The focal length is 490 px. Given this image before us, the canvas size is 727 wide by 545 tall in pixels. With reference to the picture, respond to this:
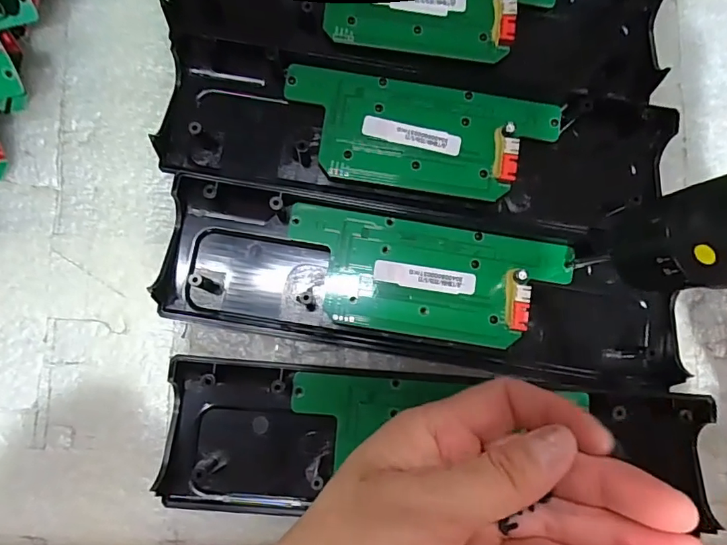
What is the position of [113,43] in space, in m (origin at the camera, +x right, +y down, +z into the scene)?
(-0.129, -0.118, 0.253)

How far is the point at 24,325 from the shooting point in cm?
23.7

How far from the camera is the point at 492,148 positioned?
0.245m

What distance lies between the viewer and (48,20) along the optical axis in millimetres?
255

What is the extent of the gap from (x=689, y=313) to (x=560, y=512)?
14.6cm

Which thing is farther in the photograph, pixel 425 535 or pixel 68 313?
pixel 68 313

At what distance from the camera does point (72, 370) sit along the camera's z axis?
23.4cm

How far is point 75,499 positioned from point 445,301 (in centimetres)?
19.4

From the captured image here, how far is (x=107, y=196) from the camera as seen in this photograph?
0.245 m

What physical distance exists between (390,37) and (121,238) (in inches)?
6.63

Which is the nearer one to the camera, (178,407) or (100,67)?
(178,407)

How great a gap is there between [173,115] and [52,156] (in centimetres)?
6.5

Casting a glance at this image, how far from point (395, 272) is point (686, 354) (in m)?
0.155

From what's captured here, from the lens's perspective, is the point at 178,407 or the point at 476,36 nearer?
the point at 178,407

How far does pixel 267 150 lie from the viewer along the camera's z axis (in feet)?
0.810

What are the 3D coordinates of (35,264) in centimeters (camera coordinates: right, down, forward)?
(-15.9, -0.4, 23.8)

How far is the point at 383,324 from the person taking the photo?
0.235 meters

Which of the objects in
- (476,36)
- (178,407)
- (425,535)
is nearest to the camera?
(425,535)

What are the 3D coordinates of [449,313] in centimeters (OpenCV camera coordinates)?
(4.1, 2.0, 23.6)

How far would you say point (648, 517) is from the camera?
5.68 inches

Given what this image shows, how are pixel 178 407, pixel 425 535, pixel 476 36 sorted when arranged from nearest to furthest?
pixel 425 535 < pixel 178 407 < pixel 476 36

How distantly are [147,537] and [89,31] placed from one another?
10.01 inches

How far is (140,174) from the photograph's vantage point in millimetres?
247
